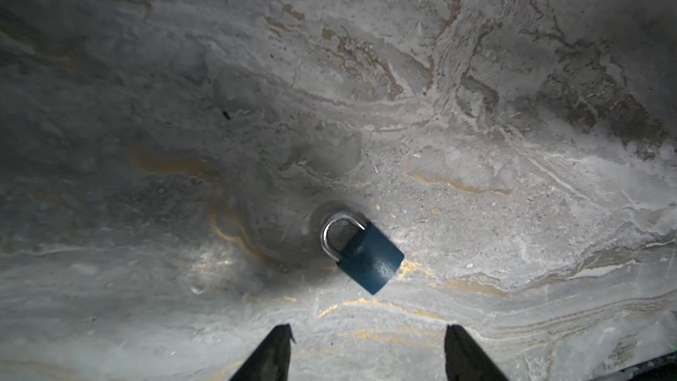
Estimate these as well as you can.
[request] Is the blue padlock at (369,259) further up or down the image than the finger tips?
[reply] up
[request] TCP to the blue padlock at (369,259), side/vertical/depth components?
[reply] right: 1 mm, up: 6 mm, forward: 35 mm
